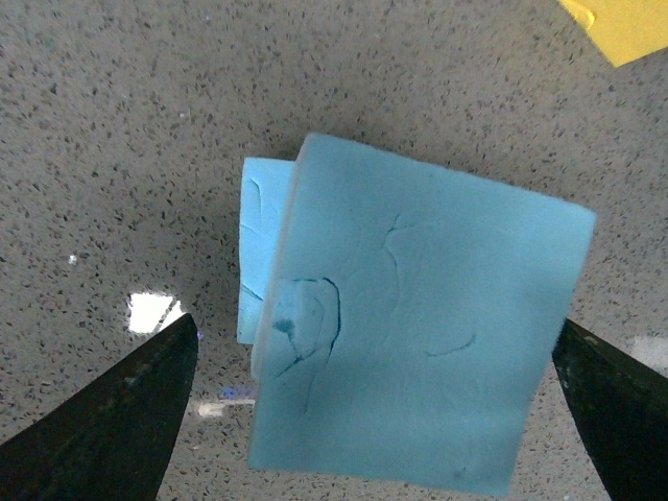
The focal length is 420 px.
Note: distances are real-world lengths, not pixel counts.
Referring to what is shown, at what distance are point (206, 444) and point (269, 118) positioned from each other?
14.9cm

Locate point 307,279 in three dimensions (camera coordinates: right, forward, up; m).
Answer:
(-0.005, 0.078, -0.004)

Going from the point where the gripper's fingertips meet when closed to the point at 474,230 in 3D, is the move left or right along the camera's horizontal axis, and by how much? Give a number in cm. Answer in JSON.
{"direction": "right", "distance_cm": 1.7}

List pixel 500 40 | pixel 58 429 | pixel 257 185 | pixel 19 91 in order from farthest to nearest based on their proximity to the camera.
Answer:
pixel 500 40, pixel 19 91, pixel 257 185, pixel 58 429

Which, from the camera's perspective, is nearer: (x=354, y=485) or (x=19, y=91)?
(x=19, y=91)

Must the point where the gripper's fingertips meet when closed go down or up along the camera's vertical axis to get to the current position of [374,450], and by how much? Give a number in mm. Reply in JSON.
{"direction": "down", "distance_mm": 20}

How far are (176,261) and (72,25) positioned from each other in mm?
102

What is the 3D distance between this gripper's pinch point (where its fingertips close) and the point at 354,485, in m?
0.138

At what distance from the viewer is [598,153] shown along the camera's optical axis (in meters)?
0.211

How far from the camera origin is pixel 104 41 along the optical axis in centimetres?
16.8

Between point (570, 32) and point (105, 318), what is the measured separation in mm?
256

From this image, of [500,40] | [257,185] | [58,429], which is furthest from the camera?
[500,40]

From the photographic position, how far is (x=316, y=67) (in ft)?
0.605

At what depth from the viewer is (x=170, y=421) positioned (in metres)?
0.087

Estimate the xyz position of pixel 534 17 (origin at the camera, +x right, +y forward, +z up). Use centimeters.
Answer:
(9.9, 20.2, 11.7)

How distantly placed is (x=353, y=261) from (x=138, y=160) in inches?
5.27

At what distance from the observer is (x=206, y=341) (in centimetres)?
18.5

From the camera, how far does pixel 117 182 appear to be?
17.2cm

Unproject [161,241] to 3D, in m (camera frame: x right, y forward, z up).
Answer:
(-0.074, 0.178, 0.006)

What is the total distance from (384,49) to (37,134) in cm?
15.1

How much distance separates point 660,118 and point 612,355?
0.198 m

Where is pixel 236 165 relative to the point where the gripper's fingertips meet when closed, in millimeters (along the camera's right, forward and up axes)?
(-52, 79, 58)

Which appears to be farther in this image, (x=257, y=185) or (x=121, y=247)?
(x=121, y=247)

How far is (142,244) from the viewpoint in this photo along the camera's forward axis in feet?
0.579

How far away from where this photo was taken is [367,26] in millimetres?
187

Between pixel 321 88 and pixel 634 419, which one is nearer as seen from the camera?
pixel 634 419

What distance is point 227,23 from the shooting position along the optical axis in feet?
0.578
